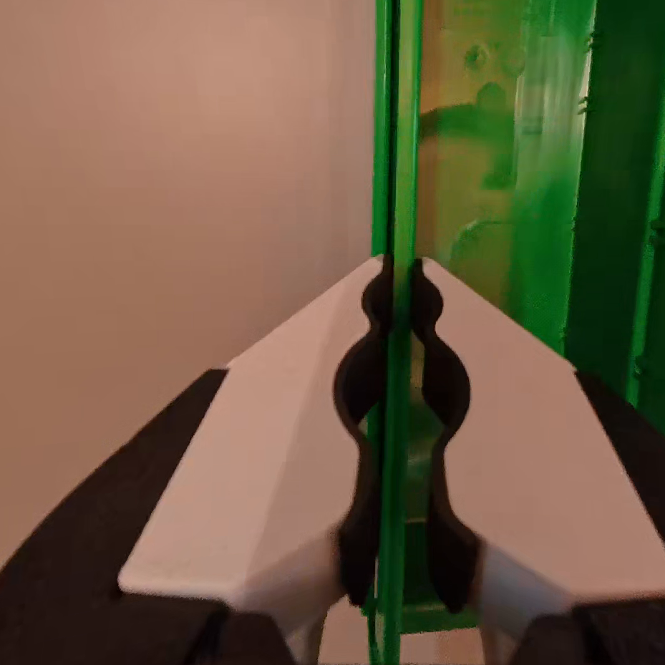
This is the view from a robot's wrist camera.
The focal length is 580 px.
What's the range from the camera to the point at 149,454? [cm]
8.5 centimeters.
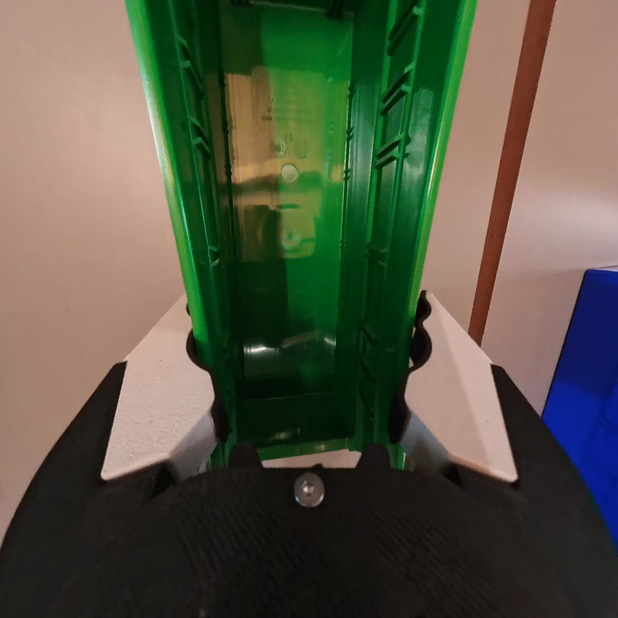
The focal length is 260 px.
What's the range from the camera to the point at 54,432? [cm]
20.8 centimeters.
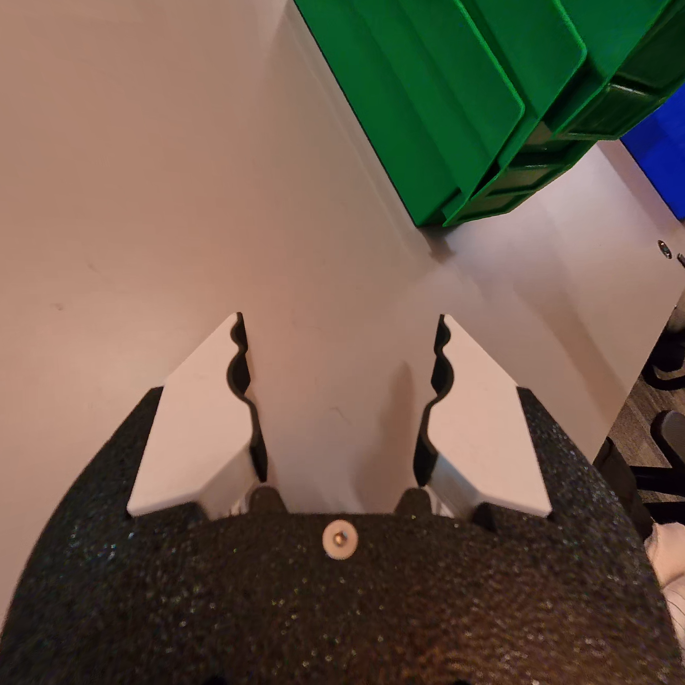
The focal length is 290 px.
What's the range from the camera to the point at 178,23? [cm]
20.9 centimeters.
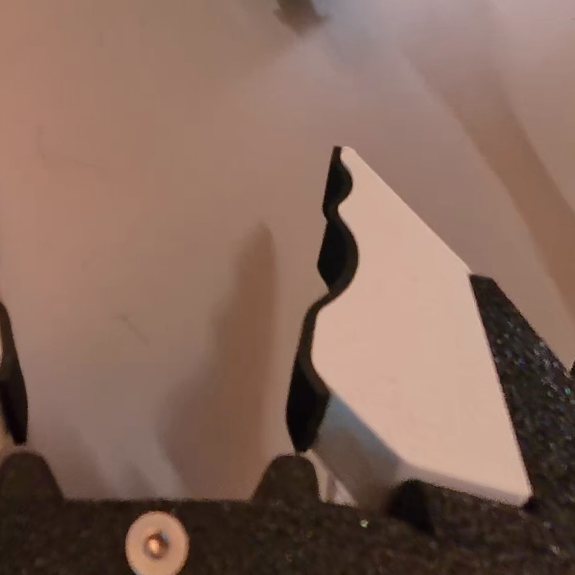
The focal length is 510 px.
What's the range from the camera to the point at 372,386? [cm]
7.9 centimeters.
